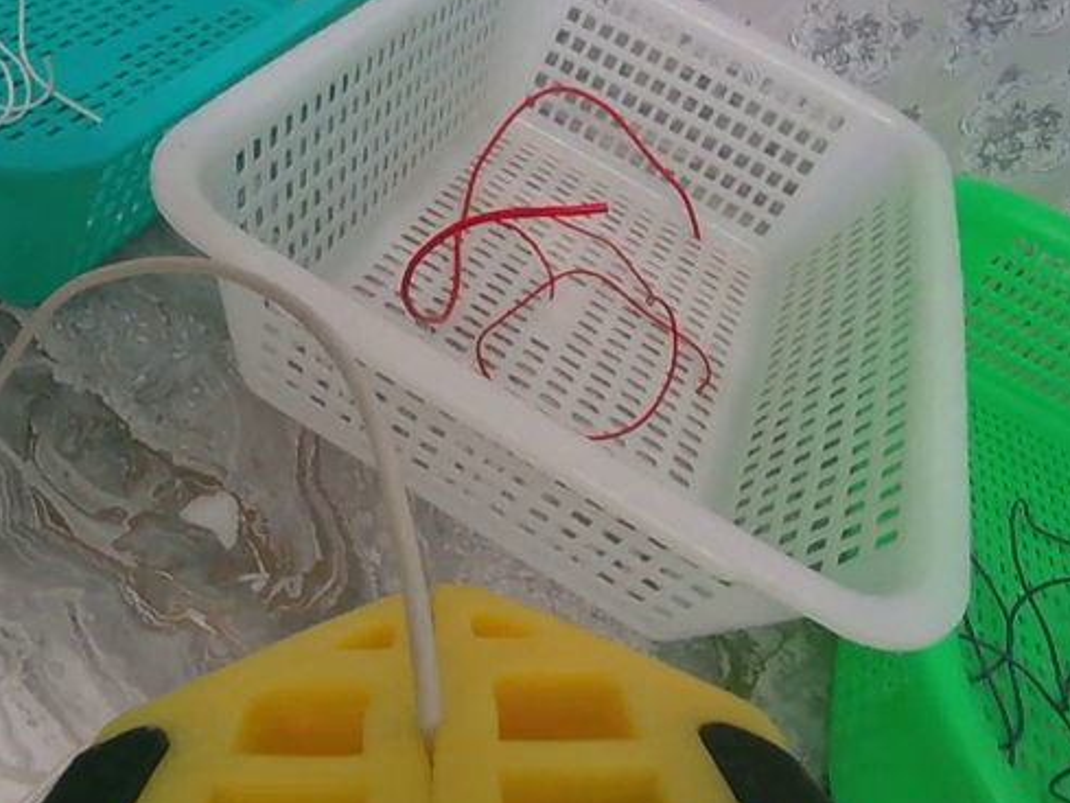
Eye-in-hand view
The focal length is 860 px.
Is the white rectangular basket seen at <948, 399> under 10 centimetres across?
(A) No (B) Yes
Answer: (A)
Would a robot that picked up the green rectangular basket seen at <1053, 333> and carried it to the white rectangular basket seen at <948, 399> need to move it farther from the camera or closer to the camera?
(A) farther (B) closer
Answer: (B)
